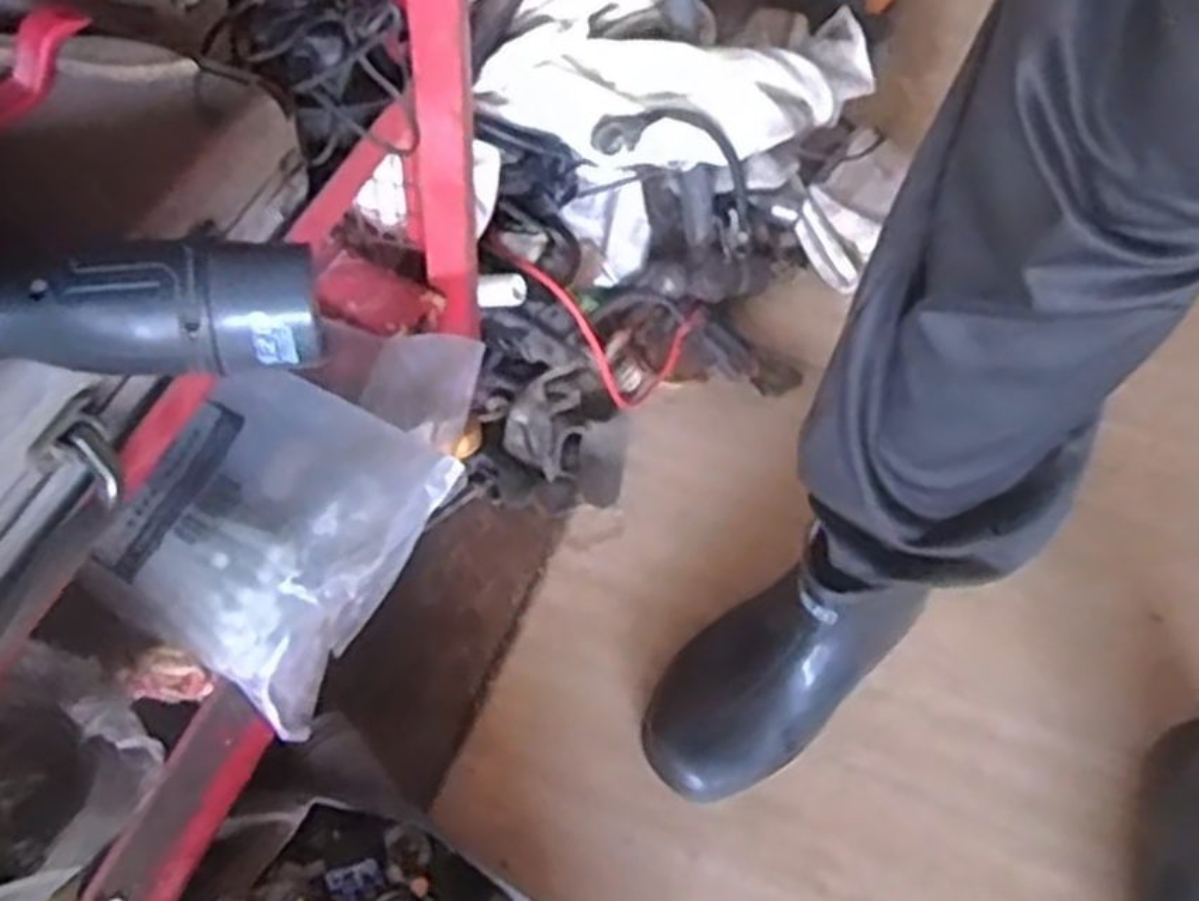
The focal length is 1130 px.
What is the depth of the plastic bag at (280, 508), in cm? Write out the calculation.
Edge pixels: (475, 339), (258, 712)
True size: about 24.5 cm
Size in the image = sqrt((475 - 258)^2 + (712 - 339)^2) = 432 px
Depth = focal length * true size / size in the image = 1130 * 24.5 / 432 = 64.1 cm
